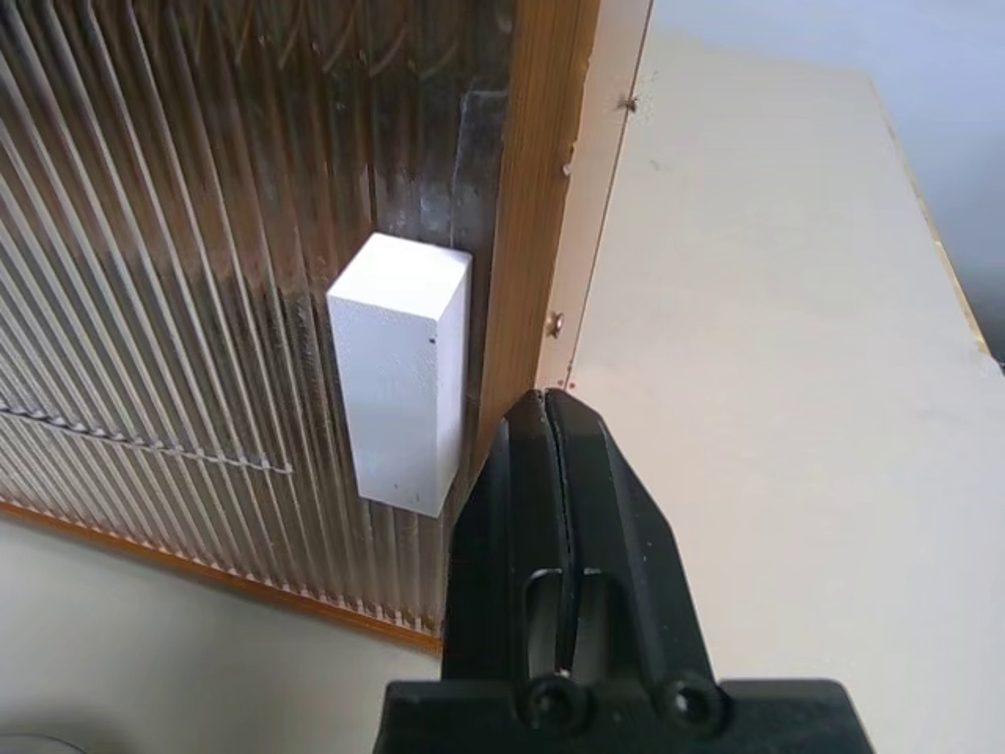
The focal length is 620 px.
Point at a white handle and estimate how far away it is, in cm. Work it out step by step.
Pixel: (396, 373)
Edges: (338, 373), (465, 378)
Size in the image = sqrt((465 - 338)^2 + (378 - 373)^2) = 127 px
Actual size ≈ 2.0 cm
Distance from the camera = focal length * actual size / size in the image = 620 * 2.0 / 127 = 9.8 cm
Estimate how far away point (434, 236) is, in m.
0.091
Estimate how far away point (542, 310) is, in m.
0.094
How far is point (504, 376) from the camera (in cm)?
10.2
